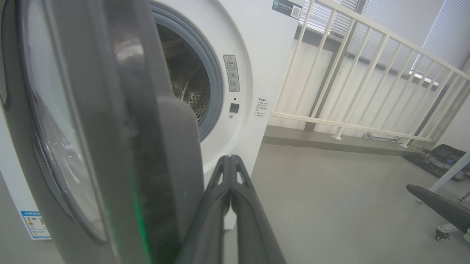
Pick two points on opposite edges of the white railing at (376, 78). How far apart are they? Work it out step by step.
Real span: about 75.2 cm
Opposite edges: (357, 129), (394, 33)
Span in pixels = sqrt((394 - 357)^2 + (129 - 33)^2) = 103 px
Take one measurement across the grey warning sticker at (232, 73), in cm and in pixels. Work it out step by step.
Real span: about 8.1 cm
Opposite edges: (229, 55), (235, 91)
Span in pixels = sqrt((235 - 229)^2 + (91 - 55)^2) = 36 px
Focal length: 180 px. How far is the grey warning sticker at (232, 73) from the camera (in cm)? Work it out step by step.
Distance from the camera = focal length * real span / span in pixels = 180 * 8.1 / 36 = 40.5 cm
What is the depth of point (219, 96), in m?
0.423
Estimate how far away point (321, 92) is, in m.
1.414
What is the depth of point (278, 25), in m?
0.371
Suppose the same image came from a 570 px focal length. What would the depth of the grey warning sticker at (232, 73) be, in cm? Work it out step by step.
Distance from the camera = focal length * real span / span in pixels = 570 * 8.1 / 36 = 128.2 cm
